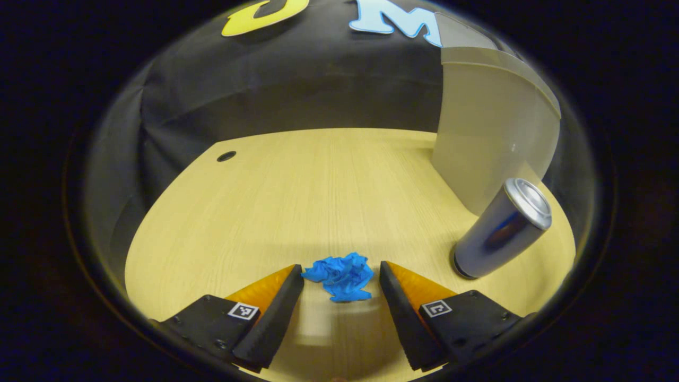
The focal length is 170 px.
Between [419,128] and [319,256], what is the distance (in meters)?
0.502

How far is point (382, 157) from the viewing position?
1.094 ft

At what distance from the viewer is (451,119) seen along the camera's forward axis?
0.216 m

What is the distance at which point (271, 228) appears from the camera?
0.665 ft

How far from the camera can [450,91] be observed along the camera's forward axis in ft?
0.614

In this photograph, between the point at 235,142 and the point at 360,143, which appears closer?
the point at 360,143

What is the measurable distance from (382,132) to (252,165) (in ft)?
1.147

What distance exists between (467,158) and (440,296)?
0.749 ft

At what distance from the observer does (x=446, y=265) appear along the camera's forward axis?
0.153m

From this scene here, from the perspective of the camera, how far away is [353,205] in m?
0.234

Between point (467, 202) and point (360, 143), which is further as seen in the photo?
point (360, 143)

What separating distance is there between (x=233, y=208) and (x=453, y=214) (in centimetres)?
33.9

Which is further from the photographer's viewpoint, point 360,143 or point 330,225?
point 360,143

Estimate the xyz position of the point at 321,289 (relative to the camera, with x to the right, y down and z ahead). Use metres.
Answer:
(-0.018, 0.106, 0.141)

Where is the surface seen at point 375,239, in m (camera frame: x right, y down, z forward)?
(0.041, 0.060, 0.189)

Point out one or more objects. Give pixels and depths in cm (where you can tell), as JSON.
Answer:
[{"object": "desk", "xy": [297, 196], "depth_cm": 24.9}, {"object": "paper ball", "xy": [339, 276]}, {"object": "bin", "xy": [493, 132]}]

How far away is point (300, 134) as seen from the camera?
434 mm

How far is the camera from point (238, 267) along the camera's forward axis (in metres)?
0.156
